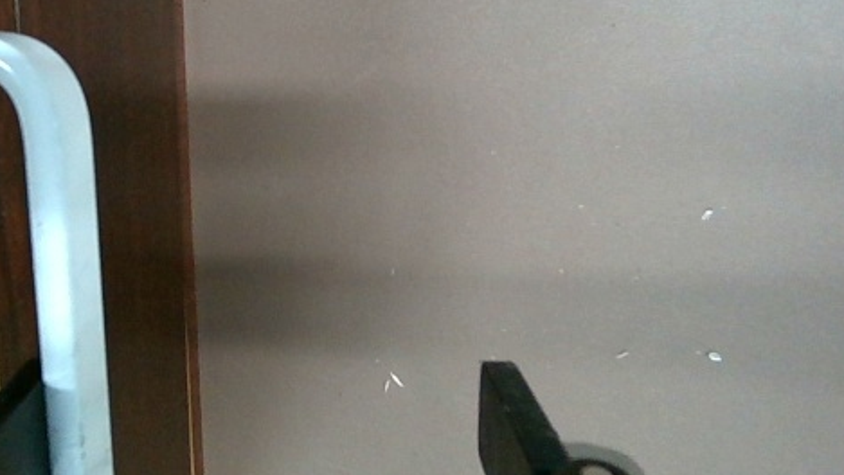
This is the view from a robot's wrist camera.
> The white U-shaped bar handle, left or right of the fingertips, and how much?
1.5 inches to the left
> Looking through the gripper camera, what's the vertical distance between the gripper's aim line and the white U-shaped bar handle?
2.9 inches up
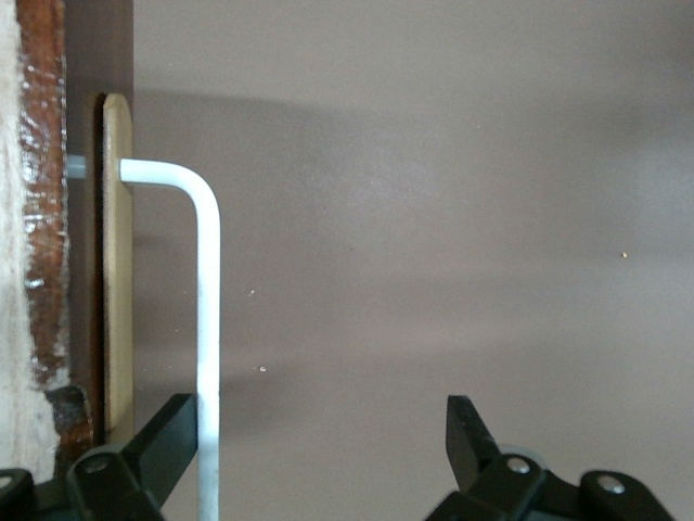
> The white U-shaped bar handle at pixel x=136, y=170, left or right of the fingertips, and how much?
2.4 inches to the left
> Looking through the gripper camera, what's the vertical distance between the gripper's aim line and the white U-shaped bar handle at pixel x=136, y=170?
3.7 inches up
